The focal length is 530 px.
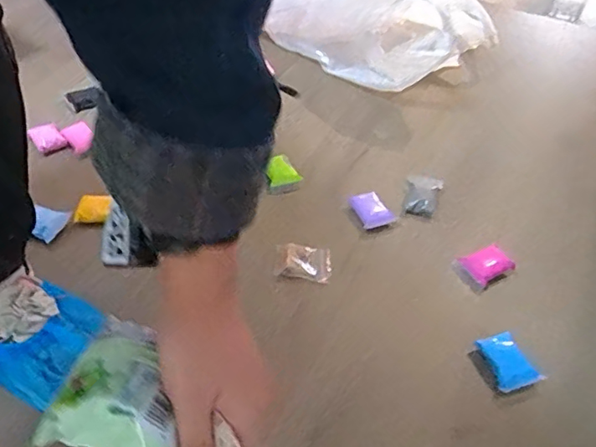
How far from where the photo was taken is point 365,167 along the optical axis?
84.3cm

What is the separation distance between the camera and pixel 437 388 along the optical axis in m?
0.604

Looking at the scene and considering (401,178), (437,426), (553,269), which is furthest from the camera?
(401,178)

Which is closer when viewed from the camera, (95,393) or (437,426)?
(95,393)

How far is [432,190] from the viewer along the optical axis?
798 millimetres

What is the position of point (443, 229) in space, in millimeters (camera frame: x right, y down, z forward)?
(209, 9, 768)

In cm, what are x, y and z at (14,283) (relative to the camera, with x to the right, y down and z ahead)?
(-28.2, 6.0, 51.3)

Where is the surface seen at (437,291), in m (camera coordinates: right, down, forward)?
(0.182, 0.089, 0.695)

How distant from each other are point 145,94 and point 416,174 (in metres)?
0.615

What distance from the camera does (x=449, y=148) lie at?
952 millimetres

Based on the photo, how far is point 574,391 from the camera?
23.60 inches

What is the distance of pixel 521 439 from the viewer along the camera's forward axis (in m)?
0.558

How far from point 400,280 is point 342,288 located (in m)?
0.079

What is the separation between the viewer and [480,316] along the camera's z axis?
660mm

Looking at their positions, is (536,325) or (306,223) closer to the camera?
(536,325)

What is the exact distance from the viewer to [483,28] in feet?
3.429

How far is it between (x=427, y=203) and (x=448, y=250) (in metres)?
0.081

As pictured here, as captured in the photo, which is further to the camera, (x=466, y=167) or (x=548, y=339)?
(x=466, y=167)

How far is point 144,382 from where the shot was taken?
11.67 inches

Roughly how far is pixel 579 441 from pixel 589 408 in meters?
0.045

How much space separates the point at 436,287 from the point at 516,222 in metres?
0.206

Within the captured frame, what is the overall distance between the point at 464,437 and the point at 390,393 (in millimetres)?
86

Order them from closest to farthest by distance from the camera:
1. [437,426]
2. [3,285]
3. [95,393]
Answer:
[95,393]
[3,285]
[437,426]
